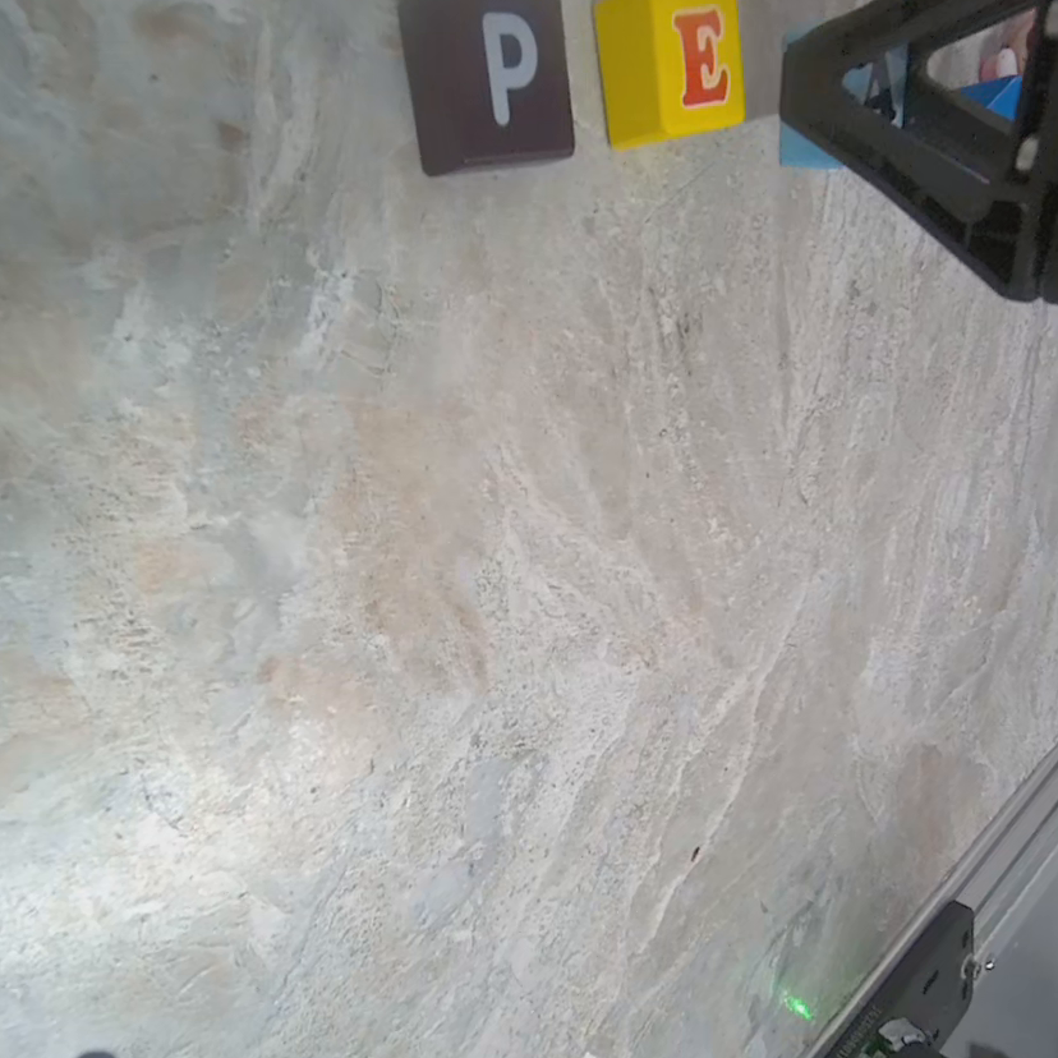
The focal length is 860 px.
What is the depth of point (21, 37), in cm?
12.7
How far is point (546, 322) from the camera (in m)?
0.200
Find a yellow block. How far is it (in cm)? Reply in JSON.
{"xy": [672, 50], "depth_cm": 18.2}
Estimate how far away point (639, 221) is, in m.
0.212
